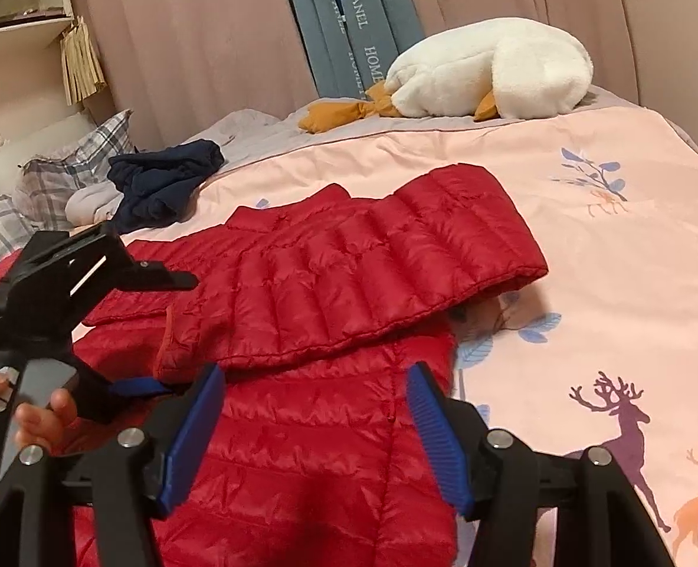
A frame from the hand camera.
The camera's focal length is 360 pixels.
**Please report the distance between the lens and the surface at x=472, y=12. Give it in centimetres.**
95.9

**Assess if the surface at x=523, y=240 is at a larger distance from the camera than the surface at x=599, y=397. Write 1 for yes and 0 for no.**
1

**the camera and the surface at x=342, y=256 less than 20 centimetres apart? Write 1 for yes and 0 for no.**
0

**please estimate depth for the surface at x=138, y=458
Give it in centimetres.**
6.4

